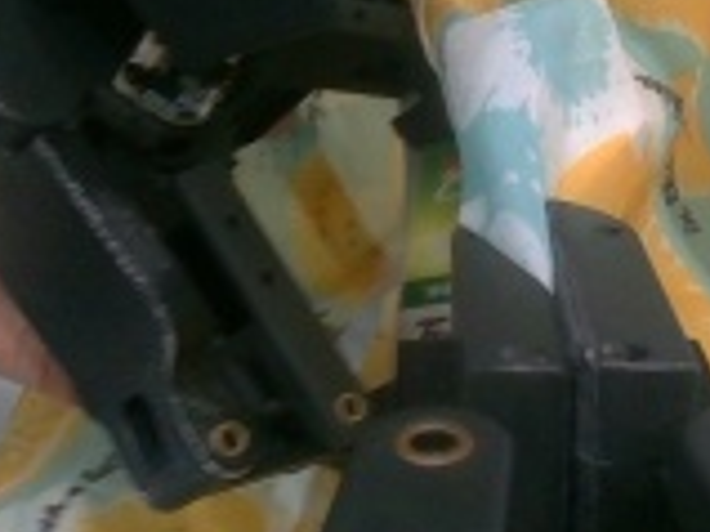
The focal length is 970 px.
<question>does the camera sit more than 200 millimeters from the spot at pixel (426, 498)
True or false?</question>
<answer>False</answer>
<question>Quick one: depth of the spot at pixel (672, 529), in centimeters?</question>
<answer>Approximately 7.6 centimeters</answer>
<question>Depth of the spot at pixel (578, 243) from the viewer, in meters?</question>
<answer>Approximately 0.098 meters</answer>
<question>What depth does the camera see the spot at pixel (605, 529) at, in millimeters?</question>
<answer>Approximately 79 millimeters</answer>
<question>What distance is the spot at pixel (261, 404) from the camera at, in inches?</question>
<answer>Approximately 5.7 inches</answer>
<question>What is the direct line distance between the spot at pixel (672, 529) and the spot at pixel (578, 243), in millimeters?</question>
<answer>Approximately 32 millimeters</answer>
